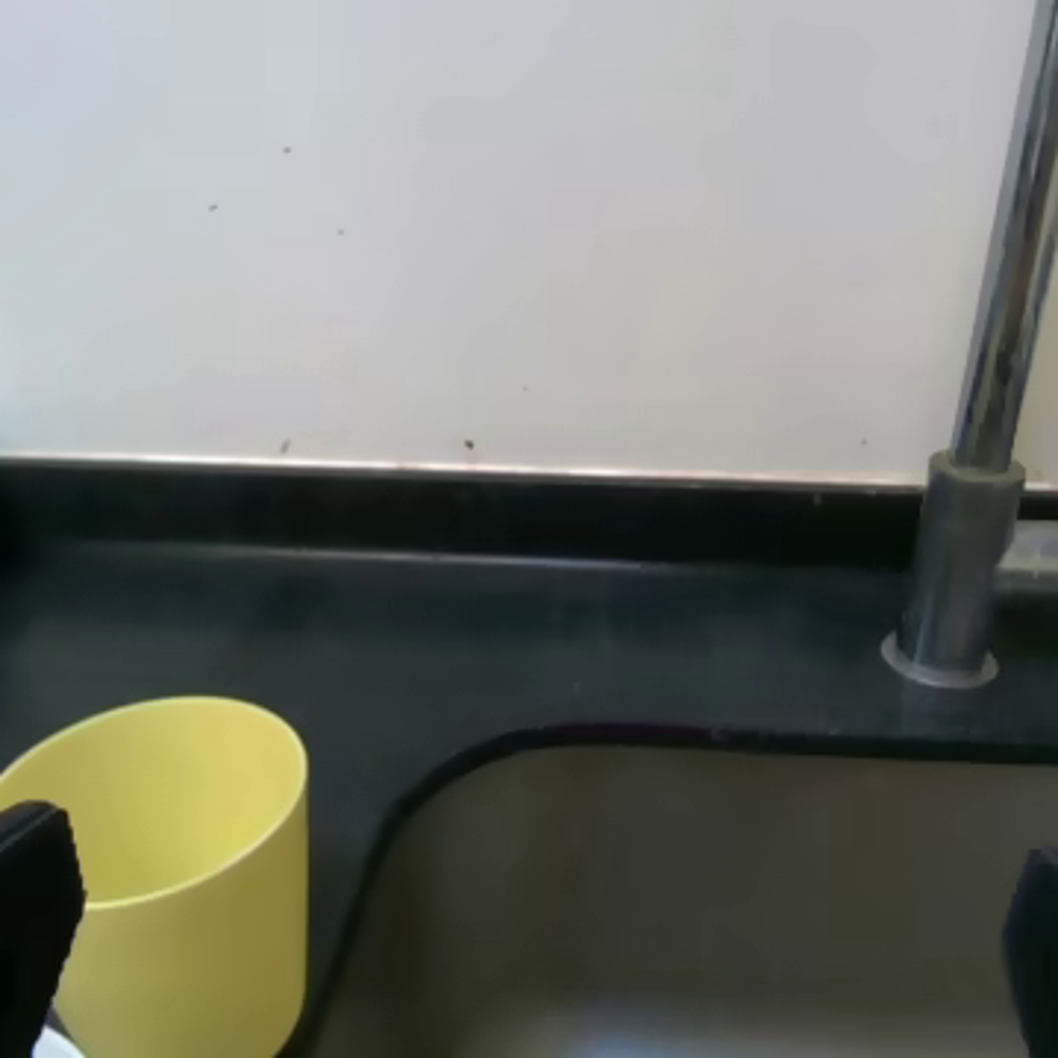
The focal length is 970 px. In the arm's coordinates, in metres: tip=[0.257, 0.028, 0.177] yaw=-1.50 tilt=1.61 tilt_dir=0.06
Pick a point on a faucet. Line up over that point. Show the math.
Faucet: at (1018, 324)
Going straight down, the gripper lands: below the image
Offset right in the image: about 0.172 m
Offset up in the image: about 0.287 m
Image right, in the arm's axes = (cos(yaw), sin(yaw)) = (cos(-1.50), sin(-1.50)) = (0.071, -0.997)
Image up, in the arm's axes = (-sin(yaw), cos(yaw)) = (0.997, 0.071)
Move = offset right * image right + offset up * image up = 0.172 * (0.071, -0.997) + 0.287 * (0.997, 0.071) = (0.298, -0.151) m
Goal = tip + move = (0.257, 0.028) + (0.298, -0.151) = (0.555, -0.123) m
Distance to move = sqrt(0.298^2 + (-0.151)^2) = 0.334 m
Lined up to begin with (within 0.02 m)? 0.334 >= 0.02, so no
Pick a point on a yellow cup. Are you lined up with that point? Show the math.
Yellow cup: at (151, 853)
Going straight down, the gripper lands: below the image
Offset right in the image: about -0.115 m
Offset up in the image: about 0.123 m
Image right, in the arm's axes = (cos(yaw), sin(yaw)) = (cos(-1.50), sin(-1.50)) = (0.071, -0.997)
Image up, in the arm's axes = (-sin(yaw), cos(yaw)) = (0.997, 0.071)
Move = offset right * image right + offset up * image up = -0.115 * (0.071, -0.997) + 0.123 * (0.997, 0.071) = (0.114, 0.123) m
Goal = tip + move = (0.257, 0.028) + (0.114, 0.123) = (0.371, 0.151) m
Distance to move = sqrt(0.114^2 + 0.123^2) = 0.168 m
Lined up (within 0.02 m)? 0.168 >= 0.02, so no
